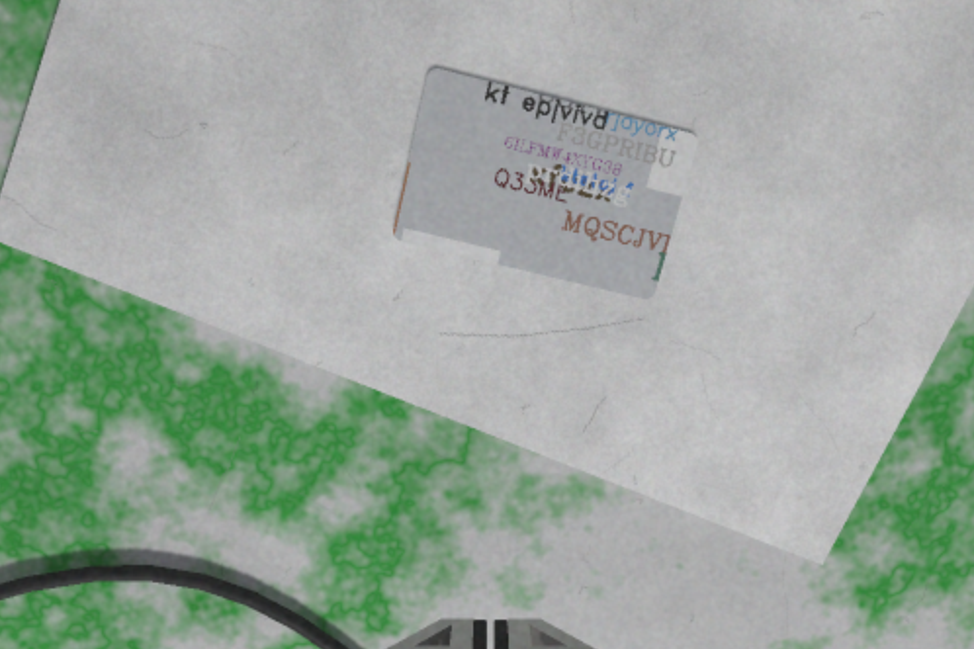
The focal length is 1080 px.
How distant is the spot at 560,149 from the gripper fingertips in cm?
Around 23.2 centimeters, I'd say.
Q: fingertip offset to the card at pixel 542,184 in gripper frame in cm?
The move is 1.6 centimeters right, 2.7 centimeters up and 22.7 centimeters forward.
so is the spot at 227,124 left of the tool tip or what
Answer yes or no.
Yes
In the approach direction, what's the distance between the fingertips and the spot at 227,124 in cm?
That'd be 22.6 centimeters.
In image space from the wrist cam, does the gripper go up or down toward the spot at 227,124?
Shift up, then it points at the spot at 227,124.
